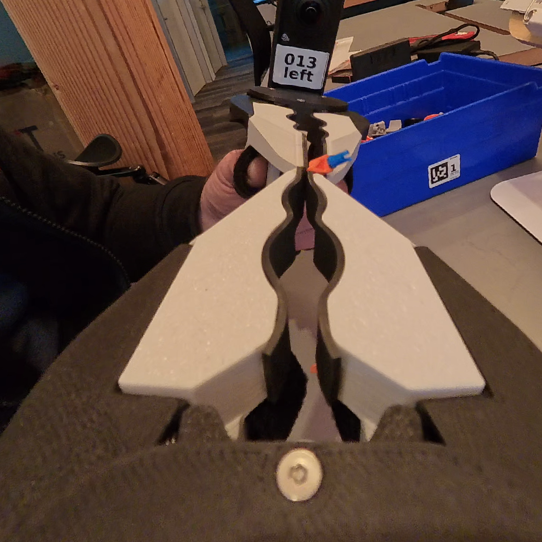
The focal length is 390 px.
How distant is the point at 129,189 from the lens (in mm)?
446

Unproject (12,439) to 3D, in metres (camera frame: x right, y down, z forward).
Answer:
(-0.037, 0.023, 0.065)

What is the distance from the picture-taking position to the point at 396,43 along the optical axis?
0.690 metres

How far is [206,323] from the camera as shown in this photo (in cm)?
7.9

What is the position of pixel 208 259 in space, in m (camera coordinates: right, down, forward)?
(-0.014, -0.004, 0.093)

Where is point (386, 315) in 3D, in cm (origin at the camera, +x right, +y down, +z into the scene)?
(2.3, 0.8, 7.7)

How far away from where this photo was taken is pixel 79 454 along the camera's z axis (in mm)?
63

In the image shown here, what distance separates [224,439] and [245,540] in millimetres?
14

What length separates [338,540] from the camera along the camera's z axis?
0.049 metres

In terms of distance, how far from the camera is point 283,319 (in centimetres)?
7.8

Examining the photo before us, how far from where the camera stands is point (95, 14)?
1.912 feet

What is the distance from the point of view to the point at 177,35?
13.828ft

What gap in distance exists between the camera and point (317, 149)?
0.173 meters
